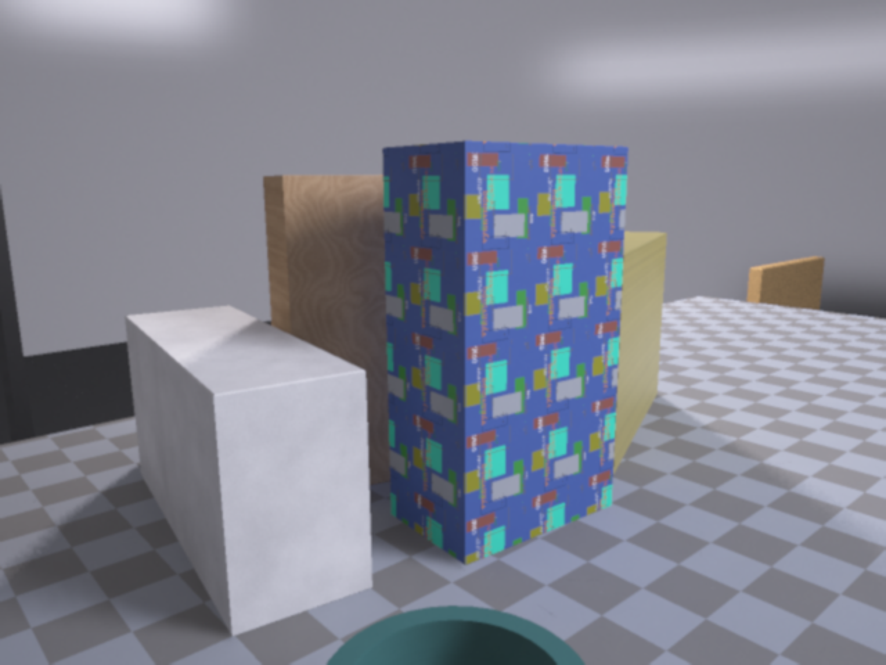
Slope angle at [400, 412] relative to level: 90°
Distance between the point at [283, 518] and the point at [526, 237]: 0.19 m
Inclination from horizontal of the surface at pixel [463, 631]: 90°
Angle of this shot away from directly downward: 78°
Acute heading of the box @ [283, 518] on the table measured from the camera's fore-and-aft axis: 33°
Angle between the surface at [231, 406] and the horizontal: 90°
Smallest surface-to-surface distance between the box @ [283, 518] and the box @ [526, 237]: 0.05 m
